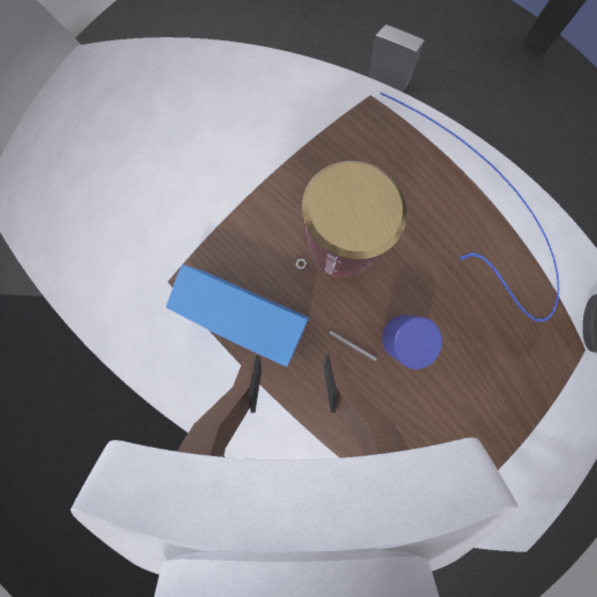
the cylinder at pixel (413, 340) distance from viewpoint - 220 mm
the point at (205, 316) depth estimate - 238 mm
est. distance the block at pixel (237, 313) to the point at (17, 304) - 1010 mm
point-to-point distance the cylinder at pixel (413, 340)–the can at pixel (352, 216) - 126 mm
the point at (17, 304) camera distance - 605 mm
